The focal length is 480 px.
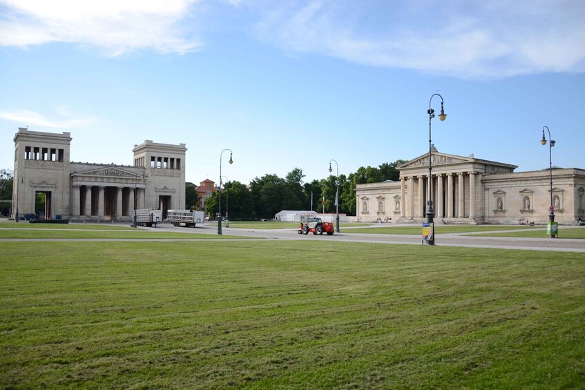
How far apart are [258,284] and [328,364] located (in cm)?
695

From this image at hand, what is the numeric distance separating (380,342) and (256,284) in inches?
247

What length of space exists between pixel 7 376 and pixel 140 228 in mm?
65933

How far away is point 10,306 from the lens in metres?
10.5

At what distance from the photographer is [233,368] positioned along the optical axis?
707cm

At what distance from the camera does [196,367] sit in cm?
704

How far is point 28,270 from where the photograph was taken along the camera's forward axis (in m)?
16.1

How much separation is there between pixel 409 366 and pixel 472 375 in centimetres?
91

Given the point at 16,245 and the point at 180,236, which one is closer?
the point at 16,245

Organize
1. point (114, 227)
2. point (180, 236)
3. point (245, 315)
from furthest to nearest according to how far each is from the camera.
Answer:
point (114, 227) → point (180, 236) → point (245, 315)

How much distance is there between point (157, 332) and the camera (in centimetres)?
876

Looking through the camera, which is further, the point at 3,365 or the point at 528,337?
the point at 528,337

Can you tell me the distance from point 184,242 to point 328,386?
2812cm

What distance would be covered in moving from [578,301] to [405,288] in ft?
14.1

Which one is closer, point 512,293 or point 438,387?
point 438,387

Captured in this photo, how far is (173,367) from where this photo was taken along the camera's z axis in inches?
277

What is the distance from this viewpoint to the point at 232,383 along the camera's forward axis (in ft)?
21.4

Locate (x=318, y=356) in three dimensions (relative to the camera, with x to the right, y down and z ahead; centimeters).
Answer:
(41, 257, 761)

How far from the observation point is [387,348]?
8039mm

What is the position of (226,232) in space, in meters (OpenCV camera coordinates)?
(-7.91, 4.45, 57.03)

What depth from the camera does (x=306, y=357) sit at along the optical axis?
7.56 metres

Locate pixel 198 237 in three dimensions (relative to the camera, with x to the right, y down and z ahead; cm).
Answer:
(-833, 374, 4241)

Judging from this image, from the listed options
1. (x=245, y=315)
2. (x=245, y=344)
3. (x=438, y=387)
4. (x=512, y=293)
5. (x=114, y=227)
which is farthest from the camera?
(x=114, y=227)
